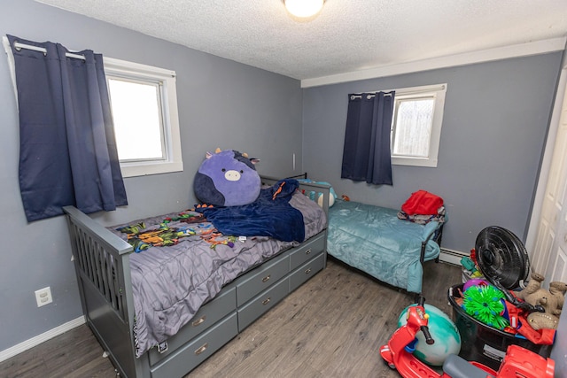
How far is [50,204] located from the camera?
1606 millimetres

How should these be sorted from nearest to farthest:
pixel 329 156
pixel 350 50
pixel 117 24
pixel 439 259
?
pixel 117 24 → pixel 350 50 → pixel 439 259 → pixel 329 156

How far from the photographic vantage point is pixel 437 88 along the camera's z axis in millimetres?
2617

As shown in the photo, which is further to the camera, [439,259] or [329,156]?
[329,156]

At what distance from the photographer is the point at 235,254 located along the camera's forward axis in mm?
1607

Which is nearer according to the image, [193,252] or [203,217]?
[193,252]

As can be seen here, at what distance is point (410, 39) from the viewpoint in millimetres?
2051

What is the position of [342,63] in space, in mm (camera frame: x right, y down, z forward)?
(646, -1380, 2721)

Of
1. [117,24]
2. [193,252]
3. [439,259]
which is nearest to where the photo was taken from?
[193,252]

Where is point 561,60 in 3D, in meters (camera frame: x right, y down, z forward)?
(2.32, -1.07, 2.07)

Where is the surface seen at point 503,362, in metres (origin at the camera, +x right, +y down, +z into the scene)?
(0.97, 0.76, 1.09)

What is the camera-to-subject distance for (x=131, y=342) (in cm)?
117

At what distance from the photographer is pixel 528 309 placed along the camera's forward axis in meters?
1.30

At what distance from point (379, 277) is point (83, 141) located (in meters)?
2.53

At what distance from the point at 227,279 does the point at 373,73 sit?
2.76 metres

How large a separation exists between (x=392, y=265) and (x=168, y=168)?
6.99ft

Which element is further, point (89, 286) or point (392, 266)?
point (392, 266)

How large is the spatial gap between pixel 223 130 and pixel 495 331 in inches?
101

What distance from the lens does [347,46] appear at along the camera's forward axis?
2203 mm

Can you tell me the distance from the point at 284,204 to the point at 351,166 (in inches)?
54.1

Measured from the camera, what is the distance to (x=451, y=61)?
2.47 metres

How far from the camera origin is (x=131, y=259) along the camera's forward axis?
135 centimetres

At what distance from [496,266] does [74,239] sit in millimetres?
2752
